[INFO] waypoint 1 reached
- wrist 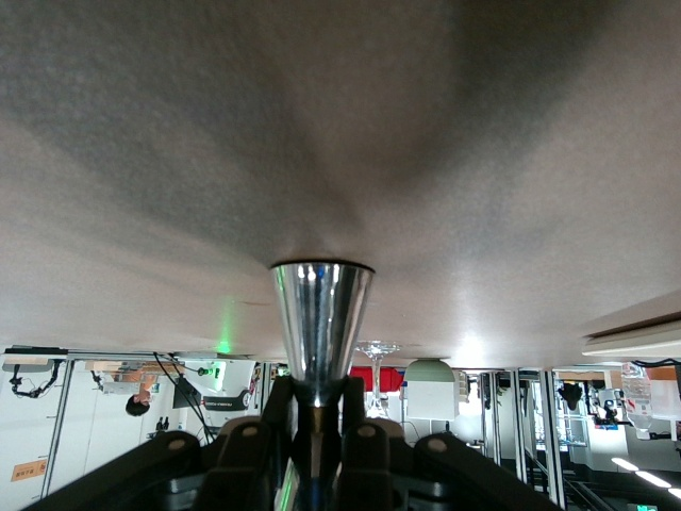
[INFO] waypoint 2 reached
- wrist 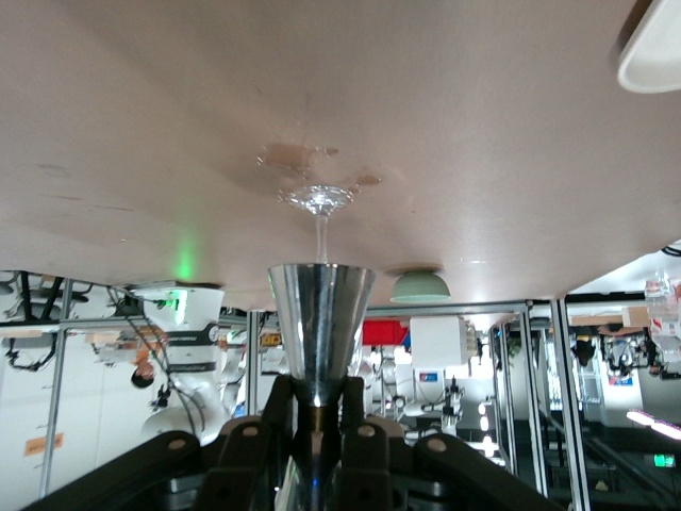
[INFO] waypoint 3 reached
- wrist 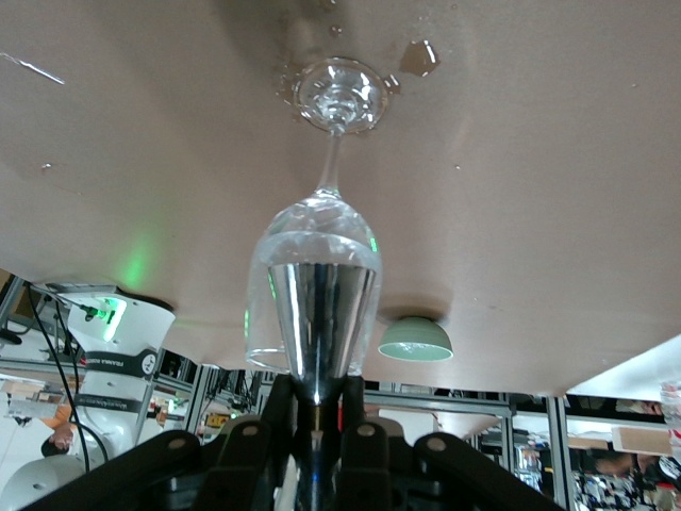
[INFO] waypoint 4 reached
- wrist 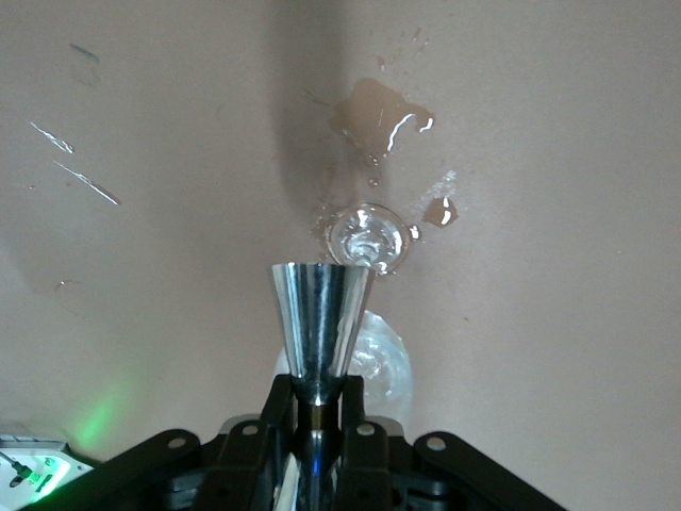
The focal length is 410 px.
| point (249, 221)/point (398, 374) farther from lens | Point (249, 221) |
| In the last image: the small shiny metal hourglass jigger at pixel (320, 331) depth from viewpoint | 13.9 cm |
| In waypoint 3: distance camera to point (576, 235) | 43.7 cm |
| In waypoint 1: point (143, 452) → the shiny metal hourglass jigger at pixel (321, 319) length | 6.2 cm |
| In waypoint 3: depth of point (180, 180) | 42.4 cm |
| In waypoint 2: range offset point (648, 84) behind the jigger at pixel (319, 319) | 9.2 cm |
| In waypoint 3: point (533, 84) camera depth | 27.5 cm |
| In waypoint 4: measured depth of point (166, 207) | 35.3 cm |
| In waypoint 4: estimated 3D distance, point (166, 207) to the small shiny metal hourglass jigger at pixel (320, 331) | 26.8 cm |
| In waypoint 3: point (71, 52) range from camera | 29.1 cm |
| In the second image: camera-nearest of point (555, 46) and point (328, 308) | Point (328, 308) |
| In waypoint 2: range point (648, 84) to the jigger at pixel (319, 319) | 23.8 cm |
